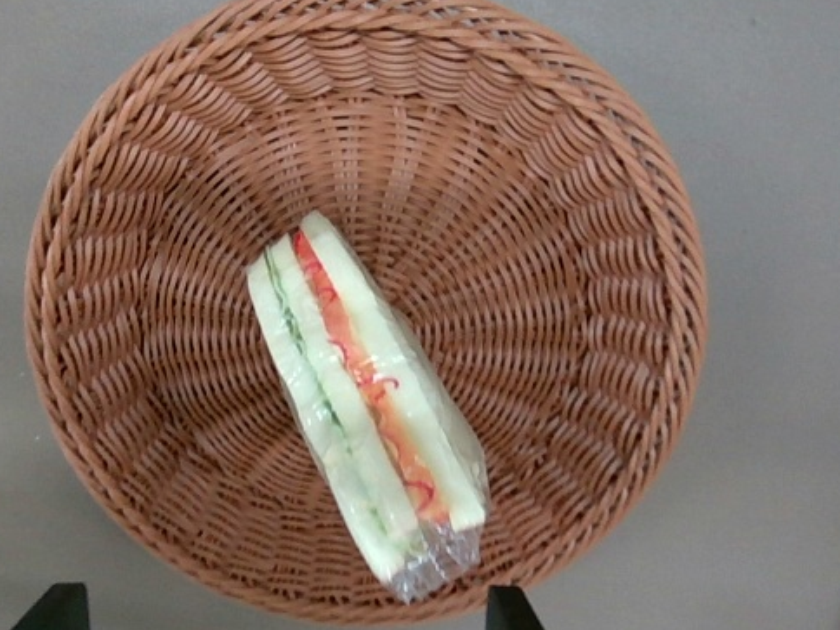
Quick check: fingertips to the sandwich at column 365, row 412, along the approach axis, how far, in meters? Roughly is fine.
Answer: 0.10 m
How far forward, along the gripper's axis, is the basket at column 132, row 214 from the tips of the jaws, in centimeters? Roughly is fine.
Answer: 16 cm
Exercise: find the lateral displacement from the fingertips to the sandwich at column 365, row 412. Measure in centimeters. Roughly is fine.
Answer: Right by 2 cm
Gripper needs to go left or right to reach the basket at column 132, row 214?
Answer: Left
